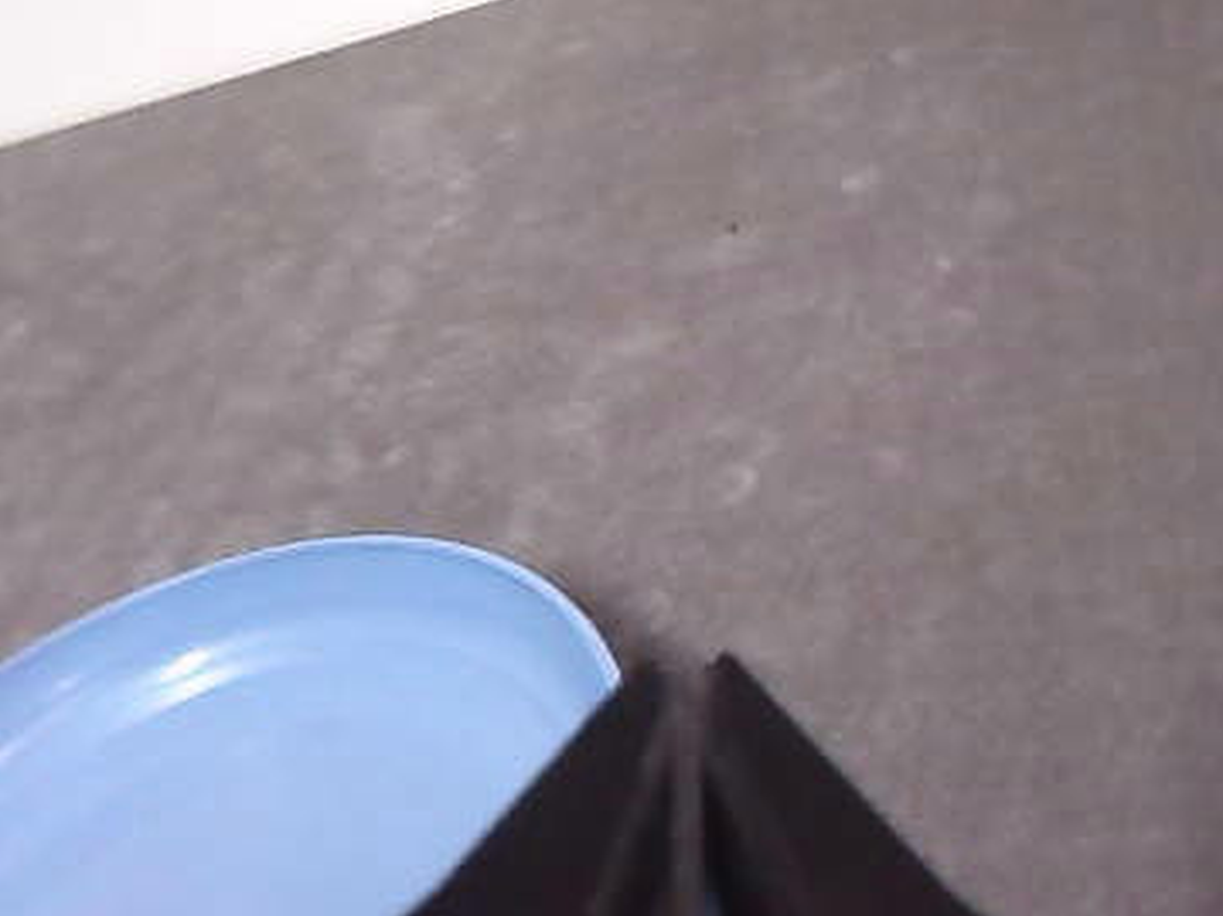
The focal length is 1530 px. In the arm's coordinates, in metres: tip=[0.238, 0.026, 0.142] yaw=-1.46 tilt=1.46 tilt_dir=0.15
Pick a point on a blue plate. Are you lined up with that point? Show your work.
Blue plate: pixel (141, 859)
Going straight down, the gripper lands: below the picture
Error right in the picture ≈ -0.164 m
Error up in the picture ≈ 0.138 m
Picture right, in the arm's axes = (cos(yaw), sin(yaw)) = (cos(-1.46), sin(-1.46)) = (0.111, -0.994)
Picture up, in the arm's axes = (-sin(yaw), cos(yaw)) = (0.994, 0.111)
Move = error right · picture right + error up · picture up = -0.164 · (0.111, -0.994) + 0.138 · (0.994, 0.111) = (0.119, 0.178) m
Target = tip + move = (0.238, 0.026) + (0.119, 0.178) = (0.357, 0.204) m
Length of the move = √(0.119² + 0.178²) = 0.214 m
Lined up (within 0.02 m)? 0.214 ≥ 0.02, so no
